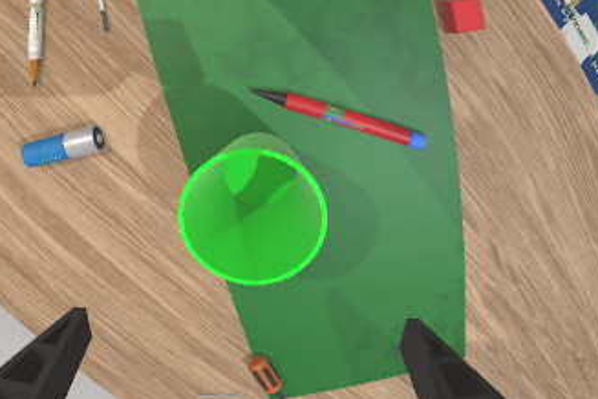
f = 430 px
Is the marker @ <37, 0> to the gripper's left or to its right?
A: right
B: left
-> B: left
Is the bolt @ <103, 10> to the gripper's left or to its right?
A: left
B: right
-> A: left
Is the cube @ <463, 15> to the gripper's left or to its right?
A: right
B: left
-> A: right
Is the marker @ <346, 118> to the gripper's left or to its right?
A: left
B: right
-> B: right
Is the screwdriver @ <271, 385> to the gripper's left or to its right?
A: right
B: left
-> A: right
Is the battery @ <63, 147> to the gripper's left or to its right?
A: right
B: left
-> B: left
